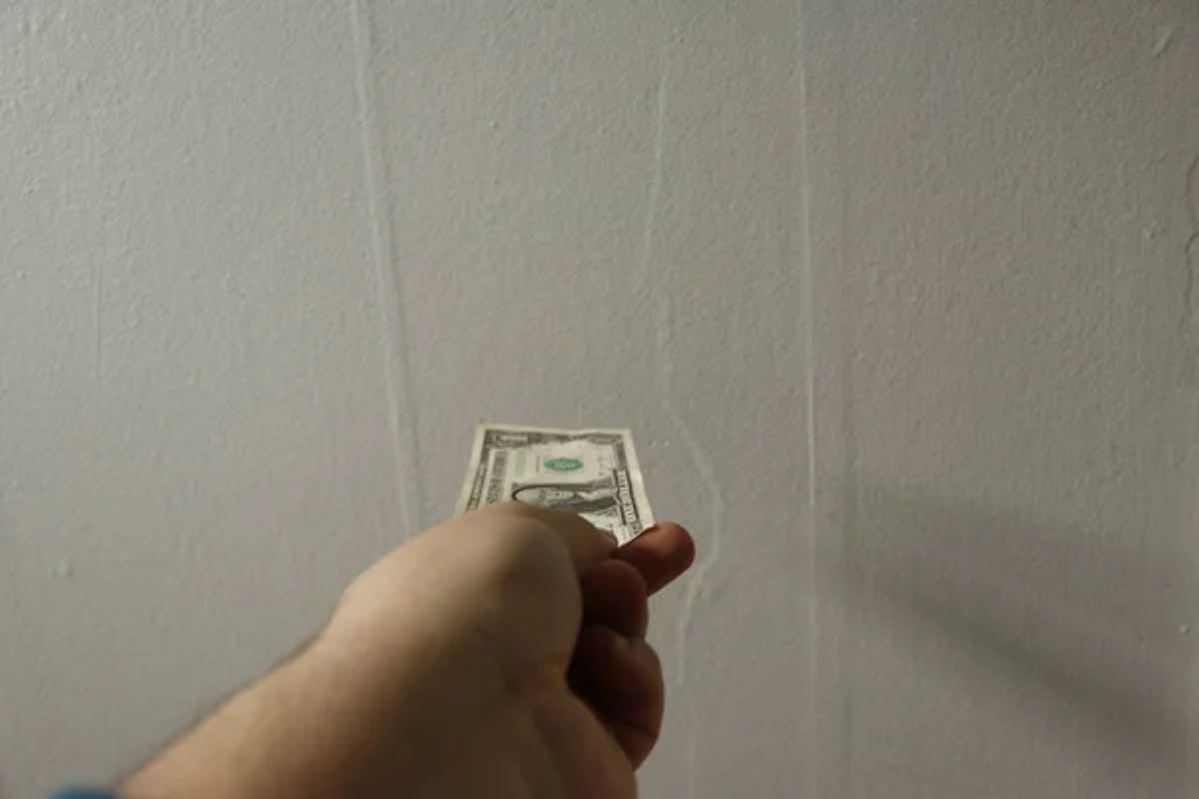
how far is the one dollar bill at pixel 560,474 from point 1088,664 in real life
[meters]
Answer: 0.227
Tell me the distance from the viewpoint to point 858,370. [meters]
Answer: 0.685
What's the z-distance of the one dollar bill at pixel 560,474 from the camera, in meters?
Answer: 0.676
What depth would a depth sensor at the camera report for point 104,488, in meters?
Answer: 0.747
Is point 782,134 more distant from the camera than 0.87 metres?
Answer: no
Distance between point 104,488 and point 858,370 please
[meters]
Answer: 0.317
